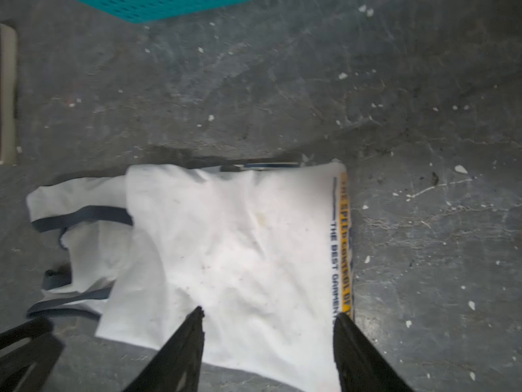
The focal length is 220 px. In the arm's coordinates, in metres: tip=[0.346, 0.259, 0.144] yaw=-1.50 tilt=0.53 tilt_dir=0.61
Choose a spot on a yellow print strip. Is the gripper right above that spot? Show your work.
Yellow print strip: pixel (345, 244)
Spot straight below the gripper: (308, 254)
Gap right in the image ≈ 0.033 m
Gap up in the image ≈ 0.011 m
Image right, in the arm's axes = (cos(yaw), sin(yaw)) = (cos(-1.50), sin(-1.50)) = (0.071, -0.997)
Image up, in the arm's axes = (-sin(yaw), cos(yaw)) = (0.997, 0.071)
Move = gap right × image right + gap up × image up = 0.033 × (0.071, -0.997) + 0.011 × (0.997, 0.071) = (0.013, -0.032) m
New position = tip + move = (0.346, 0.259) + (0.013, -0.032) = (0.359, 0.227) m
Length of the move = √(0.013² + (-0.032)²) = 0.035 m
Lined up (within 0.02 m)? 0.035 ≥ 0.02, so no
